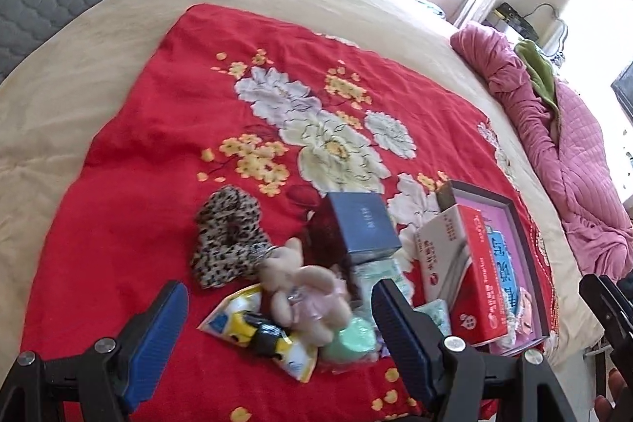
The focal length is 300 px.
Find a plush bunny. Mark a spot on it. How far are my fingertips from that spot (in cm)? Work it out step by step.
Where the fingertips would meet: pixel (281, 282), depth ~ 13.1 cm
Plush bunny: pixel (310, 304), depth ~ 24.7 cm
Forward = object depth - fingertip depth = 24.7 - 13.1 = 11.6 cm
Right of the fingertips ~ 2.5 cm
Down from the fingertips ~ 5.1 cm
Straight-line distance = sqrt(forward**2 + right**2 + down**2) = sqrt(11.6**2 + 2.5**2 + 5.1**2) = 12.9 cm
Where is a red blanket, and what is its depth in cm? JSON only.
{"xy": [213, 112], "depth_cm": 40.3}
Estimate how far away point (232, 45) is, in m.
0.489
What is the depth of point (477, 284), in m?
0.282
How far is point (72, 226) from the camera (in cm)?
24.9
